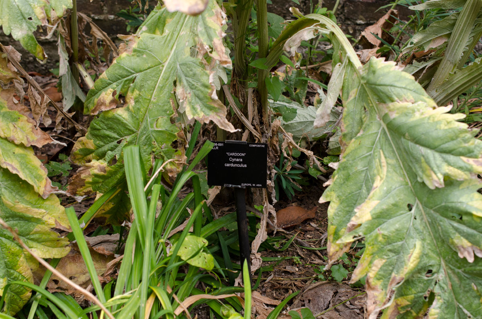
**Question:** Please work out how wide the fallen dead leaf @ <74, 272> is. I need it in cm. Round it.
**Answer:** 8

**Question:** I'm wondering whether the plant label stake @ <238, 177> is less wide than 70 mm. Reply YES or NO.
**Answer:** NO

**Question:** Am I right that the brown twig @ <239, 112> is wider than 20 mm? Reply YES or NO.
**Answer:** NO

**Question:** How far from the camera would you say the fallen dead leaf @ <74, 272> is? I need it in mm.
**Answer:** 816

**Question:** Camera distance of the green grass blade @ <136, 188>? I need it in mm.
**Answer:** 737

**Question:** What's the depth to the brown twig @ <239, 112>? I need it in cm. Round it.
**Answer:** 89

